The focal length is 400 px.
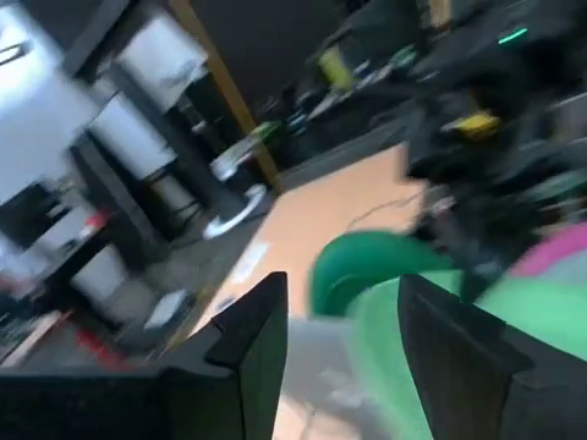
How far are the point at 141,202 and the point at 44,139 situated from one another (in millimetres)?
968

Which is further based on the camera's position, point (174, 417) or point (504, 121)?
point (504, 121)

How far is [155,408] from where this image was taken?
0.116ft

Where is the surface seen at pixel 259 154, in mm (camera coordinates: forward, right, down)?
(2421, -204, -399)

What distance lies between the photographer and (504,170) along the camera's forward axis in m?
0.28

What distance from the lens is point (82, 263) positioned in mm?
2744

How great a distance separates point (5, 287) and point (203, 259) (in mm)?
1470

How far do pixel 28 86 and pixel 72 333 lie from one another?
217.1 cm

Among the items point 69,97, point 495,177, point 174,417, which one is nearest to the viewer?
point 174,417

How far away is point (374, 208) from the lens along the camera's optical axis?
1088mm

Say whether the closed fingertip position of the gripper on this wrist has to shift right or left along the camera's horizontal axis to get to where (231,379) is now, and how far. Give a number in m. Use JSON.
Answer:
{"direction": "left", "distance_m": 0.020}

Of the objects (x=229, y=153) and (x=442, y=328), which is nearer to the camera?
(x=442, y=328)

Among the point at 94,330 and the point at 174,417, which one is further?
the point at 94,330

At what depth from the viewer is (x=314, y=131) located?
2.20 metres

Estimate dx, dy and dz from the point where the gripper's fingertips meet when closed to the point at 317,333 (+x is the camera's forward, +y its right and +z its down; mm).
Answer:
(277, 12, 91)

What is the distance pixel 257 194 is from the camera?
2156mm

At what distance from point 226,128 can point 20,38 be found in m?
1.92

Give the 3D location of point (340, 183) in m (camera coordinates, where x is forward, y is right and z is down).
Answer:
(1.368, 0.163, -0.124)

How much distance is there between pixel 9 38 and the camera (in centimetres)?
318.9

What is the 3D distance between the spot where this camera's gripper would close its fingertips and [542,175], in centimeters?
22.8

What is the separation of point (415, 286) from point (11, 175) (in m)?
4.15

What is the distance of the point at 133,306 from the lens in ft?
11.97

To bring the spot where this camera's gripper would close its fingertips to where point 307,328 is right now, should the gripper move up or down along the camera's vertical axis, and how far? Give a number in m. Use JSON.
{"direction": "down", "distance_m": 0.087}

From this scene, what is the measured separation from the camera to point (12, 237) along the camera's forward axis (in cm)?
257.1

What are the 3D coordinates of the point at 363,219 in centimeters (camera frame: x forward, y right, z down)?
(107.9, 19.2, -0.2)

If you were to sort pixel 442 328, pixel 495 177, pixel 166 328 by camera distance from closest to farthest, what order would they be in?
pixel 442 328 < pixel 495 177 < pixel 166 328

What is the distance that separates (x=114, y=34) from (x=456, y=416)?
356.1cm
